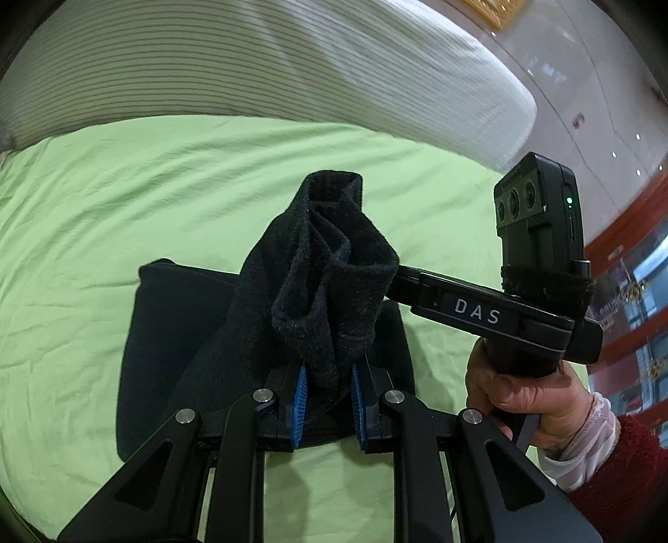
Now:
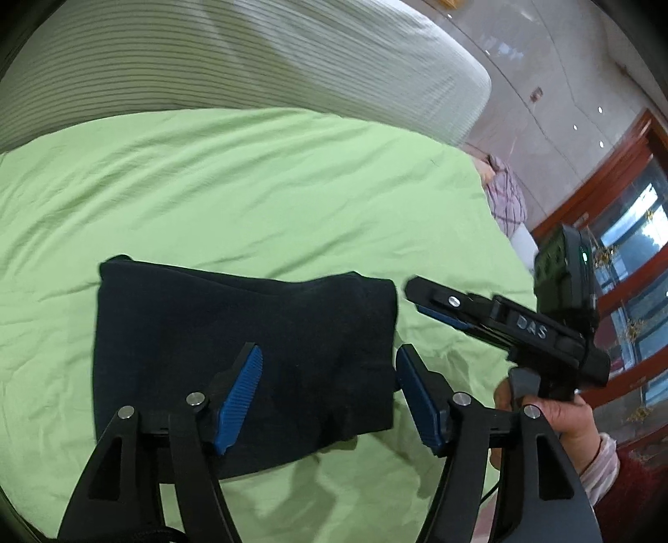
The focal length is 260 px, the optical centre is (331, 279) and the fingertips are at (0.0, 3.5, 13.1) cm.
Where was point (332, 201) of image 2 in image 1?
[384, 222]
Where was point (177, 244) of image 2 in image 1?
[226, 250]
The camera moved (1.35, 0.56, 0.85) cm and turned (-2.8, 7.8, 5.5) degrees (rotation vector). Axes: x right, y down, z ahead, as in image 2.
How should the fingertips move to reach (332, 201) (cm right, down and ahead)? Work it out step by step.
Match in image 1: (384, 222)
Lens distortion: small
With the camera's turn undone = (384, 222) rotated by (2.8, -7.8, -5.5) degrees = (342, 206)
Shift in x = 342 - 332 = 10 px
Pixels from centre = 342 - 331 = 11 px
Depth = (focal length * move right - pixels from centre * move ahead) / shift = (260 * 1.35 - 11 * 0.85) / 10 = (351 - 9.35) / 10 = 341.65 / 10 = 34.2 cm
Right of the camera ~ 0.2 cm
Down from the camera ~ -10.6 cm
Offset = (right, down, depth) - fingertips = (0.2, -10.6, 34.2) - (0.0, 3.5, 13.1) = (0.2, -14.1, 21.1) cm
Is that point where the fingertips would close? no
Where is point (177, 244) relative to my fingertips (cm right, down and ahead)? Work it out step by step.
Match in image 1: (226, 250)
Lens distortion: too large to triangulate
Depth ~ 23.0 cm
Right of the camera ~ -15.7 cm
Down from the camera ~ -3.5 cm
Offset = (right, down, depth) - fingertips = (-15.7, -3.5, 23.0) - (0.0, 3.5, 13.1) = (-15.7, -7.0, 9.9) cm
Is that point where the fingertips would close? no
